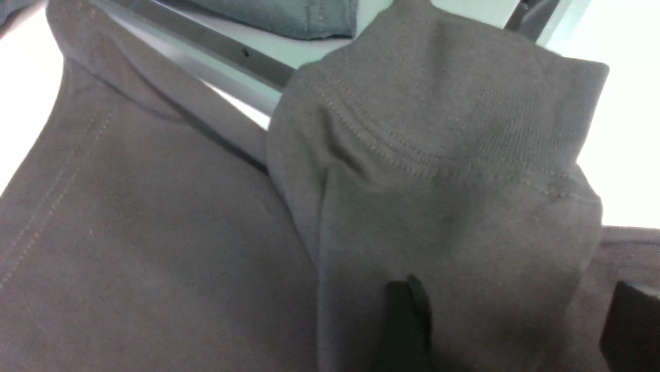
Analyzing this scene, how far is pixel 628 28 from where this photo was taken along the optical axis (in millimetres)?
153

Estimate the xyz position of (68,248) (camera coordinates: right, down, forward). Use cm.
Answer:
(-10.8, 2.2, 18.8)

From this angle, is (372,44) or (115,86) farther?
(115,86)

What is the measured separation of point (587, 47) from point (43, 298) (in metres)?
0.219

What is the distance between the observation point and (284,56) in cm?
18.5

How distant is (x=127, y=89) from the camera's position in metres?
0.199

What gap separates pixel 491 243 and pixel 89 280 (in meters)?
0.148

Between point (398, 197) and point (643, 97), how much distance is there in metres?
0.082

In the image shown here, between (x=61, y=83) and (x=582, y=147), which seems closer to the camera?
(x=582, y=147)

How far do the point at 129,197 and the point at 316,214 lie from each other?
8.2 cm

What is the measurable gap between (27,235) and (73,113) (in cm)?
5.5

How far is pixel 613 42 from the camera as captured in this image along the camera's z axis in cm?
15.3

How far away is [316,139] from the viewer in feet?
0.527

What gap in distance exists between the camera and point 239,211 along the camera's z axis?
172 millimetres

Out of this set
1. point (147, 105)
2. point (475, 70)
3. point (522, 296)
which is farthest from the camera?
point (147, 105)

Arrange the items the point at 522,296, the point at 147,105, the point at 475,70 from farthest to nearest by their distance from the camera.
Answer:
1. the point at 147,105
2. the point at 475,70
3. the point at 522,296

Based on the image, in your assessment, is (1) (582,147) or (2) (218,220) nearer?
(1) (582,147)

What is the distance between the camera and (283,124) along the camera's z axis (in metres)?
0.162

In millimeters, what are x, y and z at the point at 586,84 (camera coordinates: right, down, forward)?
(78, -35, 148)

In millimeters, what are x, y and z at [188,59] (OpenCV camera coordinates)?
(-63, -56, 196)

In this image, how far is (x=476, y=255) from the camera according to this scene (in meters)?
0.137

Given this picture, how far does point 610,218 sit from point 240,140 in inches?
5.01

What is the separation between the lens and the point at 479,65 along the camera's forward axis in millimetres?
157
